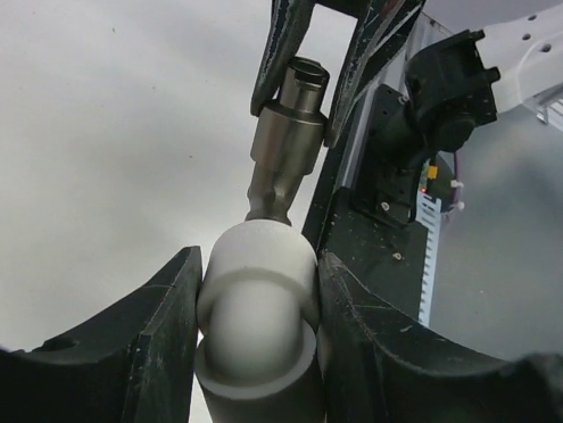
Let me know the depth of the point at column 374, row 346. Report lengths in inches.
3.0 inches.
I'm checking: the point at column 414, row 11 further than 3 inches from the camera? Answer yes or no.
Yes.
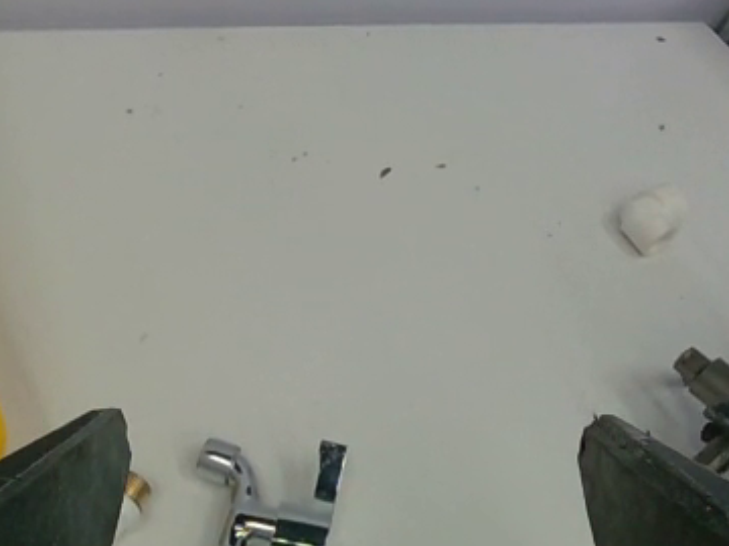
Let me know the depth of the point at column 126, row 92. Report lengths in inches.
24.6 inches.
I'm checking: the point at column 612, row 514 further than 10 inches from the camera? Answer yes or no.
No.
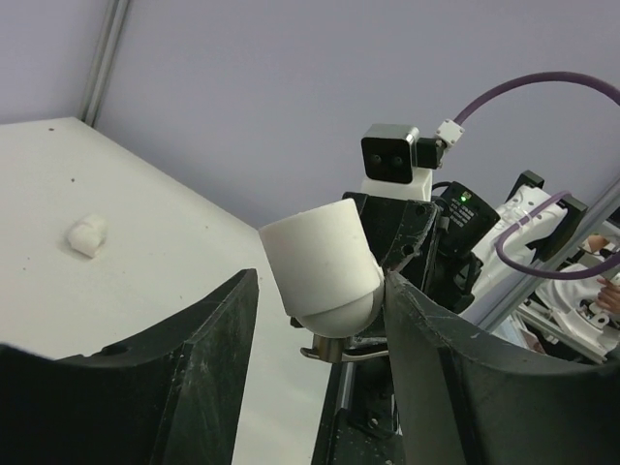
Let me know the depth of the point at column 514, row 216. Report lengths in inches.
18.3 inches.
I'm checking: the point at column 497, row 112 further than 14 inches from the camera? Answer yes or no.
Yes.
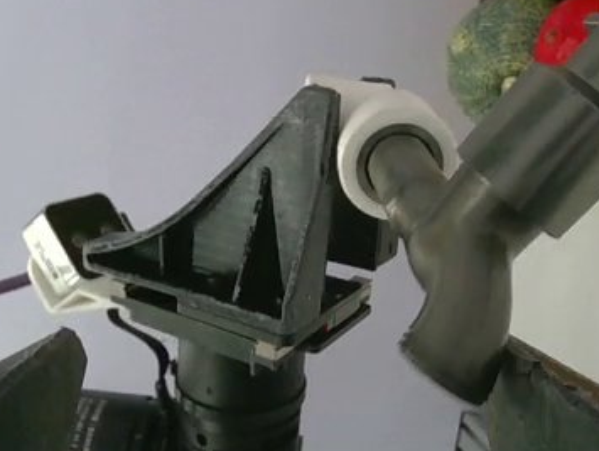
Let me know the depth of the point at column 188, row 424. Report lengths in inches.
11.1 inches.
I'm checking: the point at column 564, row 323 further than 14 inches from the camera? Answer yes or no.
Yes.
